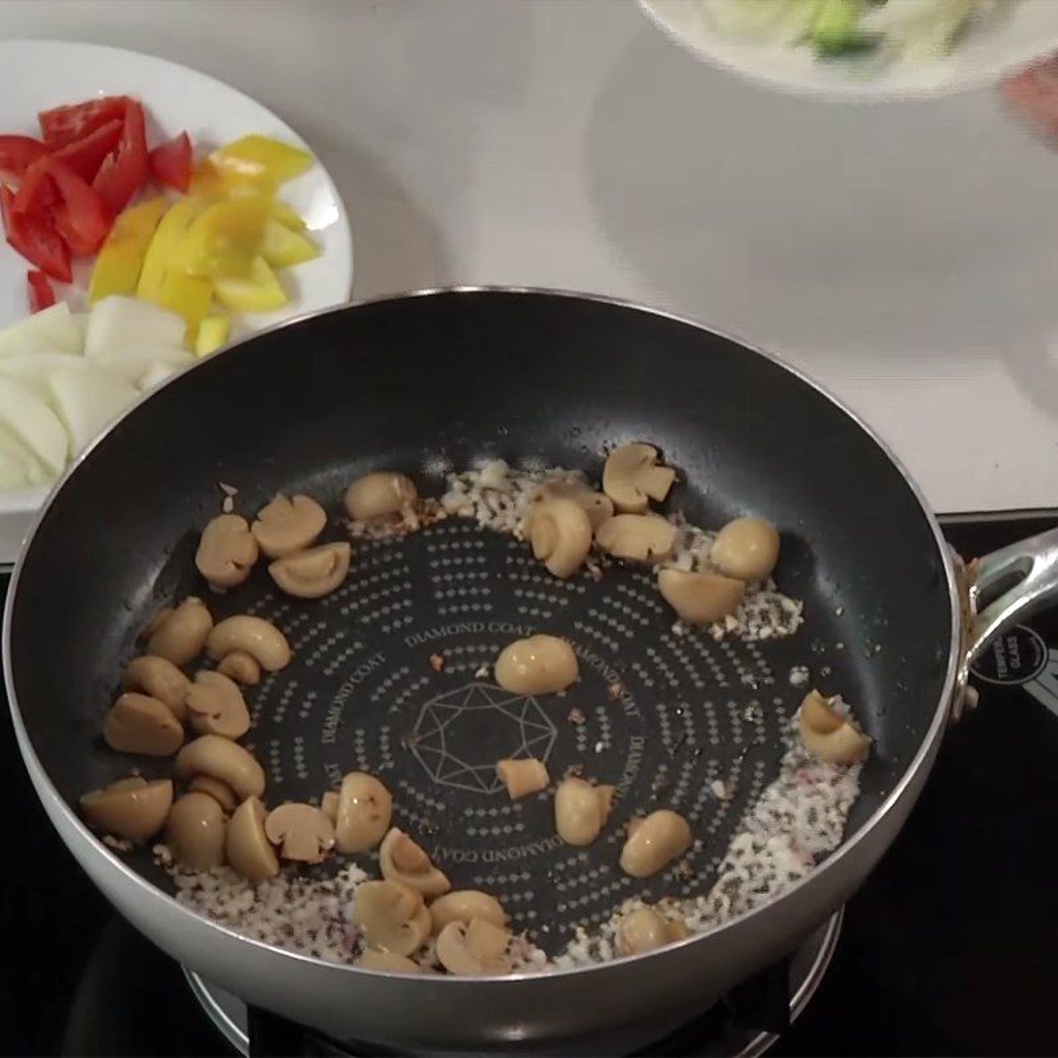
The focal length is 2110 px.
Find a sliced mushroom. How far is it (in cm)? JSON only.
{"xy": [128, 808], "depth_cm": 56.7}
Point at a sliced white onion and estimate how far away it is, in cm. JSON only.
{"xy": [130, 327], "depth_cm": 68.1}
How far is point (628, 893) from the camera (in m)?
0.58
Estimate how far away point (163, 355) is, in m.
0.68
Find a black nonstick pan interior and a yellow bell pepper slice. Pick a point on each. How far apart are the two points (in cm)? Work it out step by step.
Black nonstick pan interior: at (493, 582), depth ≈ 65.2 cm
Yellow bell pepper slice: at (126, 250), depth ≈ 70.1 cm
Gap in the image plane ≈ 16.4 cm
Depth gap = 70.1 − 65.2 = 4.9 cm
Total distance = √(gap in the image plane² + depth gap²) = √(16.4² + 4.9²) = 17.1 cm
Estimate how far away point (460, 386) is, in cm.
67.7
